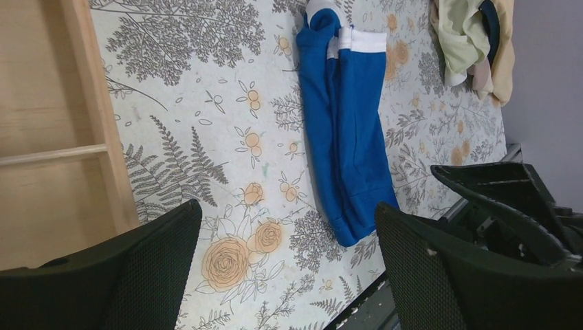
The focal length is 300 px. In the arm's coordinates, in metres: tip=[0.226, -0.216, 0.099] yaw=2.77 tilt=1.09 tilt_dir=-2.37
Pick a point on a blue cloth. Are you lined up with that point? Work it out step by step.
Blue cloth: pixel (341, 73)
Where the gripper would land, going straight down: (213, 199)
Offset right in the picture ≈ 0.105 m
Offset up in the picture ≈ 0.111 m
Picture right, in the arm's axes = (cos(yaw), sin(yaw)) = (cos(2.77), sin(2.77)) = (-0.932, 0.363)
Picture up, in the arm's axes = (-sin(yaw), cos(yaw)) = (-0.363, -0.932)
Move = offset right · picture right + offset up · picture up = 0.105 · (-0.932, 0.363) + 0.111 · (-0.363, -0.932) = (-0.138, -0.065) m
New position = tip + move = (0.226, -0.216) + (-0.138, -0.065) = (0.088, -0.281) m
Length of the move = √((-0.138)² + (-0.065)²) = 0.153 m
Lined up (within 0.02 m)? 0.153 ≥ 0.02, so no
